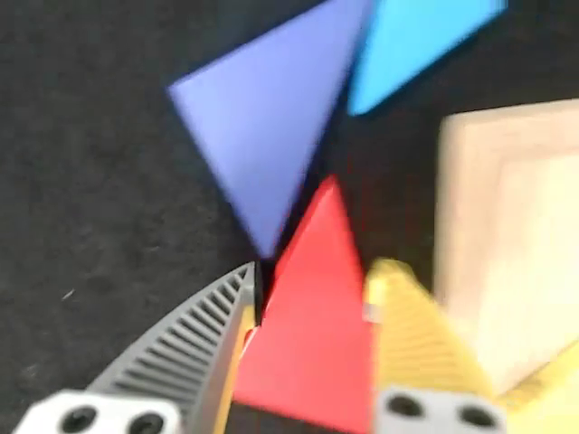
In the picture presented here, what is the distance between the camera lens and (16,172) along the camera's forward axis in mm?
101

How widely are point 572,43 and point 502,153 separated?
2.6 centimetres

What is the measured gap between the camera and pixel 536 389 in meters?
0.127

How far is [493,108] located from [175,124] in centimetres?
7.3

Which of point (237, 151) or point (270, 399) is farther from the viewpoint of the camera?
point (270, 399)

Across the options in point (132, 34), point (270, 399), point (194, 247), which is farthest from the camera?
point (270, 399)

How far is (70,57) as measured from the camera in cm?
8.9

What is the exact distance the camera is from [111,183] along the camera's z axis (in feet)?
0.335

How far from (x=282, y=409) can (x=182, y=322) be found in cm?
5.8

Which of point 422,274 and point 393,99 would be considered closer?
point 393,99

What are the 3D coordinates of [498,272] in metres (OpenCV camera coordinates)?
(0.059, 0.016, 0.111)

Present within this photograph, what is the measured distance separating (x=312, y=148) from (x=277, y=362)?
0.224 feet

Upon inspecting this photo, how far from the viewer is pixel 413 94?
9.3 centimetres

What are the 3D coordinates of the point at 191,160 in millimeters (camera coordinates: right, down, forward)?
(-21, -12, 99)

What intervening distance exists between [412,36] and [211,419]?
88 mm

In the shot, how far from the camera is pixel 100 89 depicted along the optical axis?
9.2 cm

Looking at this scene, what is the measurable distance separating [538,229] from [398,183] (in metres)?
0.039

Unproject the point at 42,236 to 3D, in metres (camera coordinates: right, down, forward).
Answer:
(-0.062, 0.006, 0.109)

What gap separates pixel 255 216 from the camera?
0.105 metres

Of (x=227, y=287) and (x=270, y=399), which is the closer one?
(x=227, y=287)

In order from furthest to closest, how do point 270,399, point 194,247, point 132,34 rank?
1. point 270,399
2. point 194,247
3. point 132,34

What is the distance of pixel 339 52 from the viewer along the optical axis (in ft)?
0.287

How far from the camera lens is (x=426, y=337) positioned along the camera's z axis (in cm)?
9.5
